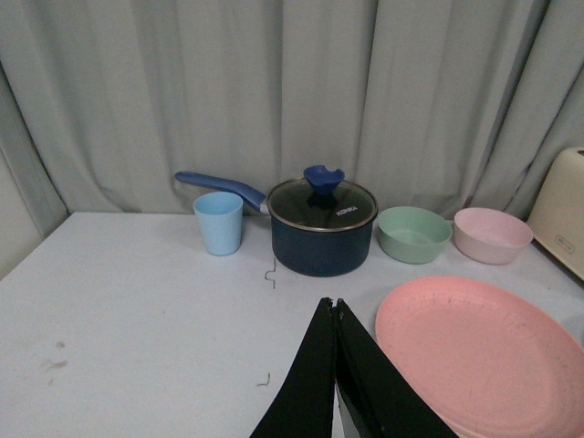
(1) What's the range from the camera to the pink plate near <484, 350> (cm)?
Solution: 42.6 centimetres
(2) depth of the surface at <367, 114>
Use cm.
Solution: 55.1 centimetres
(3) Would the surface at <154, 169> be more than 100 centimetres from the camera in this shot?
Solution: Nope
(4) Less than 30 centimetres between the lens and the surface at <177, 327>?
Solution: Nope
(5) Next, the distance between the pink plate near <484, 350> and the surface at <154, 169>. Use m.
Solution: 0.553 metres
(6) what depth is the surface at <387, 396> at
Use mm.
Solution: 66 millimetres
